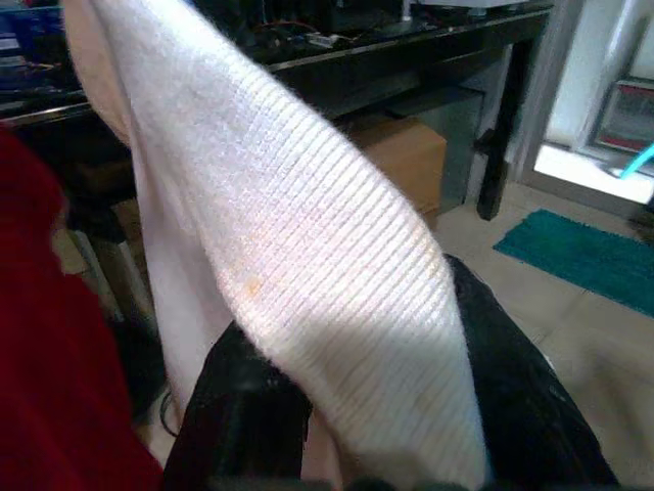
Operator: What depth does the camera see the spot at pixel (465,294) at?
Robot: about 2.9 in
Operator: what depth is the spot at pixel (345,167) at
Robot: about 2.3 in
Operator: Which is nearer to the camera, would you say: the spot at pixel (260,303) or the spot at pixel (136,278)?
Robot: the spot at pixel (260,303)
Operator: what is distance of the spot at pixel (248,327) to the camera
Robot: about 2.6 in
Operator: Estimate the extra distance from the camera to the spot at pixel (497,174) compared with the spot at pixel (385,17).
Robot: about 20.5 in
